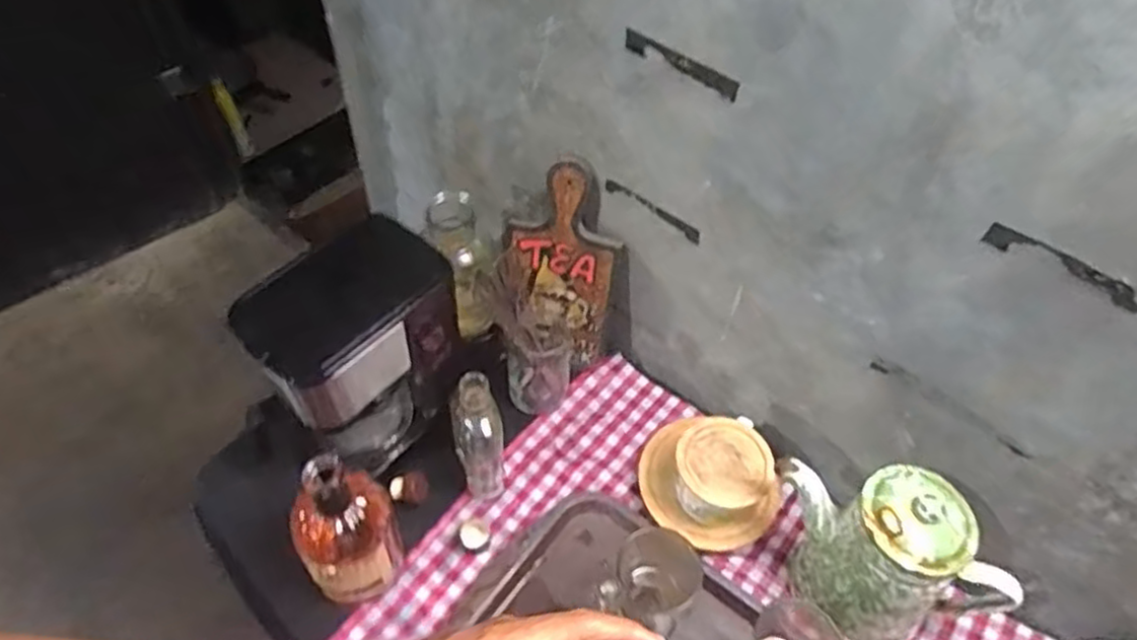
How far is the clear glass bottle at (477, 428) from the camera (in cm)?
78.3
